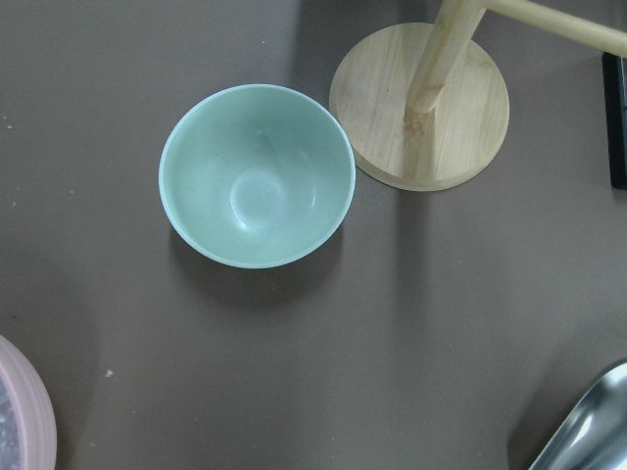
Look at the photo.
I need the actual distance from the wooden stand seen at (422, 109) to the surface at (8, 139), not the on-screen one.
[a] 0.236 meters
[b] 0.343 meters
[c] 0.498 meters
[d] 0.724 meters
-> [b] 0.343 meters
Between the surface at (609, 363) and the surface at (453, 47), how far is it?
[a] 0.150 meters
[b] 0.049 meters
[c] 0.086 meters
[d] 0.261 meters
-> [d] 0.261 meters
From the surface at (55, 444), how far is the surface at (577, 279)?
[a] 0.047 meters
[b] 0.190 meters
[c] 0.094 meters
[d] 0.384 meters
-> [d] 0.384 meters
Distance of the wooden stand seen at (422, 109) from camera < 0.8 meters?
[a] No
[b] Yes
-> [b] Yes
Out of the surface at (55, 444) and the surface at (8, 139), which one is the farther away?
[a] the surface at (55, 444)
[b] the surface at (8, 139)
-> [b] the surface at (8, 139)
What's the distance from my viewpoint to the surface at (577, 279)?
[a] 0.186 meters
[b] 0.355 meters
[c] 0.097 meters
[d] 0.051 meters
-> [b] 0.355 meters
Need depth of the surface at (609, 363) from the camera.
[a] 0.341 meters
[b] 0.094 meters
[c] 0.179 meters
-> [a] 0.341 meters
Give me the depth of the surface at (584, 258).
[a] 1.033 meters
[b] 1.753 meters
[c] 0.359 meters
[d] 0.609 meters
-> [c] 0.359 meters
